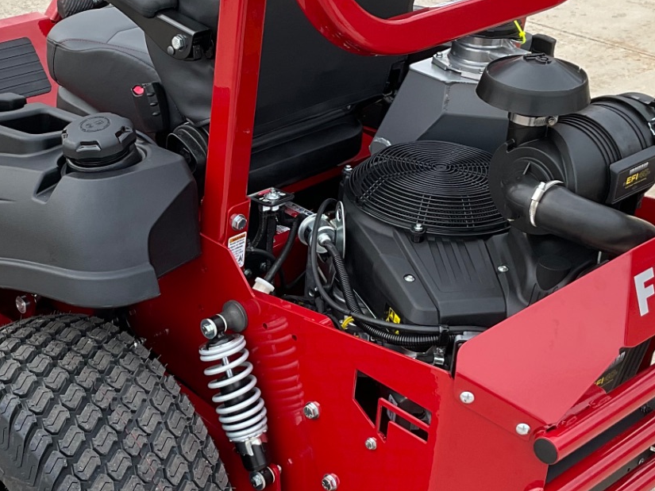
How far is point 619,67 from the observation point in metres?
5.34

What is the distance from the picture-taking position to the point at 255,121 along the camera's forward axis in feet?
7.59

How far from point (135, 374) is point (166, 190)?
0.30 meters

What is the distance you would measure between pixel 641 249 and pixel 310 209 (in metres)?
0.81

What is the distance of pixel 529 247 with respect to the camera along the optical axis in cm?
214

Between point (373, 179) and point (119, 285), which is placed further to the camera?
point (373, 179)

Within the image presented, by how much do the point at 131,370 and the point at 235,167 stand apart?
1.22ft

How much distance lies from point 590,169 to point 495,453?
1.60ft

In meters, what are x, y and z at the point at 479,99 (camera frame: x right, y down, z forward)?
(0.27, -0.26, 2.27)

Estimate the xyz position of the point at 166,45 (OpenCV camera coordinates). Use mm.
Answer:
(-282, -350, 2197)

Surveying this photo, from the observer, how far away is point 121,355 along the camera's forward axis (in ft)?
6.78

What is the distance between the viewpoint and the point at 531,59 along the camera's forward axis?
2.08 m

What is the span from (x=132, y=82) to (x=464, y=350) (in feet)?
3.21

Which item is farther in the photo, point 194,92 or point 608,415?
point 194,92

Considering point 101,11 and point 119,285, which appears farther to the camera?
point 101,11

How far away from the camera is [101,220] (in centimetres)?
195

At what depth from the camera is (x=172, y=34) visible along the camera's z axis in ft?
7.10

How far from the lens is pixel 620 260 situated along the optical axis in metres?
1.88

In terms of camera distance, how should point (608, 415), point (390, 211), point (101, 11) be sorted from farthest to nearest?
1. point (101, 11)
2. point (390, 211)
3. point (608, 415)

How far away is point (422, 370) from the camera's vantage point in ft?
6.11

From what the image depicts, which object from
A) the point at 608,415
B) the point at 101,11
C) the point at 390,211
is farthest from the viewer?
the point at 101,11

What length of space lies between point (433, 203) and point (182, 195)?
1.46 feet

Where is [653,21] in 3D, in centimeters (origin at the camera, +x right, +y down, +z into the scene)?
(147, -101, 590)
